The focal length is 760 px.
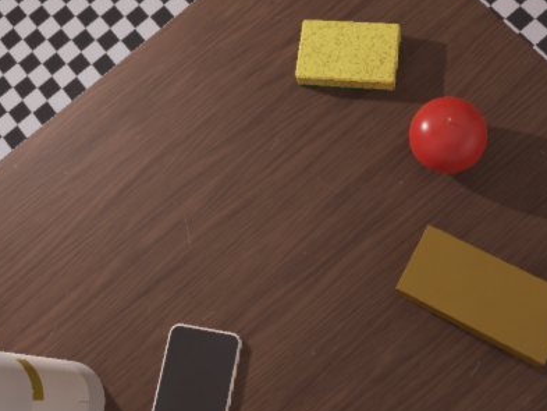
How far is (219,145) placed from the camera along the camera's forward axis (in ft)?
2.789

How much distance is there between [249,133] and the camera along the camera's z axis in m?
0.847

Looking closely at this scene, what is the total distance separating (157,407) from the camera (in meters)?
0.780

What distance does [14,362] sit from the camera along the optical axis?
0.655m

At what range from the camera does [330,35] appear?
32.61 inches

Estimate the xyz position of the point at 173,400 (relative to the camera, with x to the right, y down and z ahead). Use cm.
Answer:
(-10.1, 19.8, 77.9)

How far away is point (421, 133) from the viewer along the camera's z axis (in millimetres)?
745

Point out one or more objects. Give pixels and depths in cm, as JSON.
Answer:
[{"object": "box", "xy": [486, 296], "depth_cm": 71.5}, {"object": "phone", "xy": [191, 410], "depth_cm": 77.3}, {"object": "sponge", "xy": [348, 56], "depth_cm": 81.8}]

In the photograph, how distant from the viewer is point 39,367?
69.3cm

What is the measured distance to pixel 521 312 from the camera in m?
0.705
